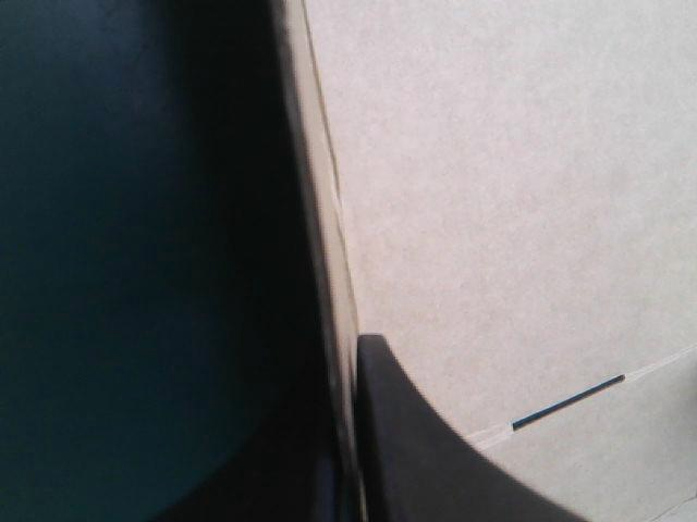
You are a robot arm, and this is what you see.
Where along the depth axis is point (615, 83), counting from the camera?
192 mm

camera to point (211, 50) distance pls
137 mm

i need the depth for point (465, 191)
180 mm

